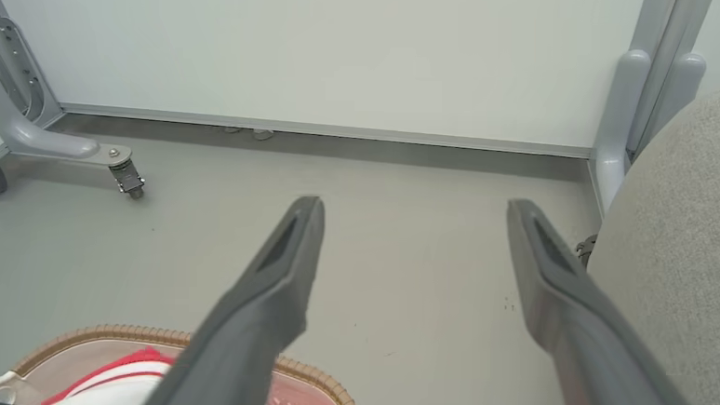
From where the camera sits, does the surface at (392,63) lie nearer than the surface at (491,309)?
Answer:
no
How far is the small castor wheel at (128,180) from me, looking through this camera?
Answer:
72.8 cm
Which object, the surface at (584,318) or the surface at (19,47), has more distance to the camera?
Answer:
the surface at (19,47)
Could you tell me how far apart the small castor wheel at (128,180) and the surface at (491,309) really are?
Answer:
56.8 cm
